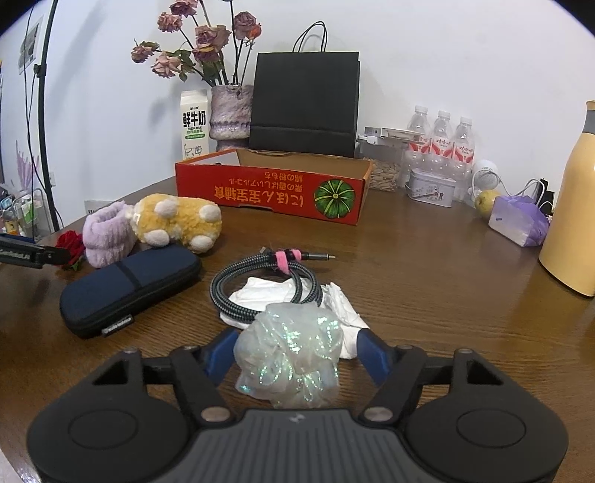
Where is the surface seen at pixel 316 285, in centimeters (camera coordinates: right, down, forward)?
(1.4, 1.4, 22.0)

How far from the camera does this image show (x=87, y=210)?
3.446 feet

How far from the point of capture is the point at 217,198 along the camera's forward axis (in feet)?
1.445

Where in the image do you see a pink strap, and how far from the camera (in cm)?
(282, 262), 24.9 cm

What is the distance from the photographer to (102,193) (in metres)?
0.983

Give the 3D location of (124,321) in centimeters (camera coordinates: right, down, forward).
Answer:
(-14.1, 4.3, 19.0)

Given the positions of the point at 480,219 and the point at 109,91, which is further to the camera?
the point at 109,91

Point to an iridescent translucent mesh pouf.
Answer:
(290, 357)

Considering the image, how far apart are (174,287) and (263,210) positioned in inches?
9.37

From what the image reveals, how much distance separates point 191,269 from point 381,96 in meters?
0.643

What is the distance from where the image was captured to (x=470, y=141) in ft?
1.775

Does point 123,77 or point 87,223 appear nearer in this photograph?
point 87,223

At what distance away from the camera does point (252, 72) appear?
0.630 meters

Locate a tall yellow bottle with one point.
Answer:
(573, 219)

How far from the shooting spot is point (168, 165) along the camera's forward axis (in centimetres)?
84.2

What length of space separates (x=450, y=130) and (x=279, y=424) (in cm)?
75.5

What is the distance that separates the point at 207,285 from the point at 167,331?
0.066 meters

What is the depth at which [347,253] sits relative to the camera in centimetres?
32.1

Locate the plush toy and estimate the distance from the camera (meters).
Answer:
[179, 219], 0.256 meters

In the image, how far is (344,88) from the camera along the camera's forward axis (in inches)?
19.90

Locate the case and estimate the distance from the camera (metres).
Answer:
(130, 286), 0.196 metres

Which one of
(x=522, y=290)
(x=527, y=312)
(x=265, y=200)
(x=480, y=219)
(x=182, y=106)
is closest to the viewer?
(x=527, y=312)
